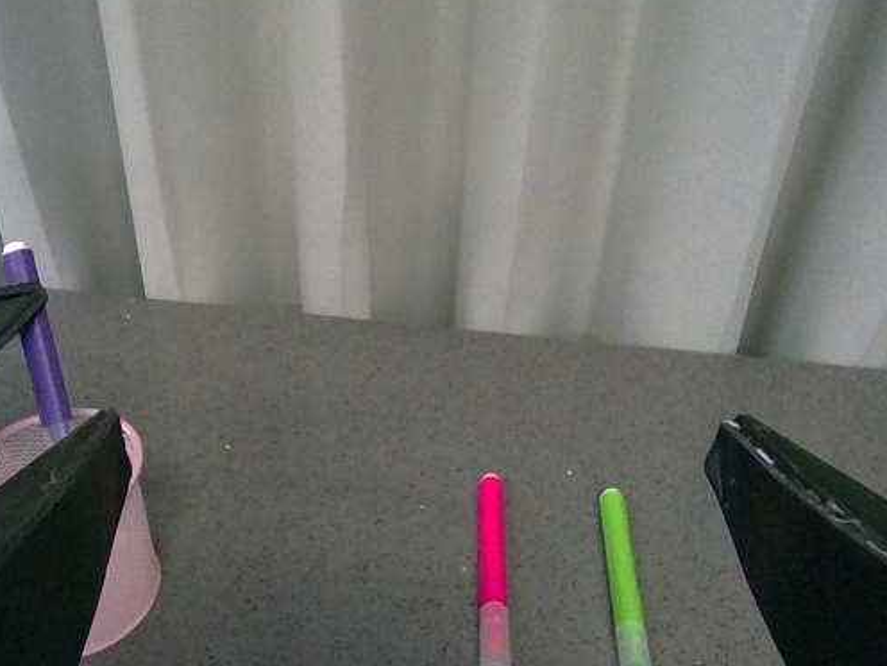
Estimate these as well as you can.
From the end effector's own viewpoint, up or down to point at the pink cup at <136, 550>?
Move the hand down.
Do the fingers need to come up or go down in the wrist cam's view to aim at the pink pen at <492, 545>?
Camera frame says down.
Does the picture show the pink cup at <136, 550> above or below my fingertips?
In the picture, the pink cup at <136, 550> is below the fingertips.
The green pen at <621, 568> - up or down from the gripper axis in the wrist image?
Move down in the image.
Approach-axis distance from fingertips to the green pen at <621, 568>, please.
About 18.9 centimeters along the axis.
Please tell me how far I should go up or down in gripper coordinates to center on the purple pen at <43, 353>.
It's 13.8 centimeters down.
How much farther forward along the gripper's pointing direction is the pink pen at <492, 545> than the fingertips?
Still 20.7 centimeters.
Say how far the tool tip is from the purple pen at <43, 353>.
roughly 29.4 centimeters
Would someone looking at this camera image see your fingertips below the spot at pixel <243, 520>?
No.
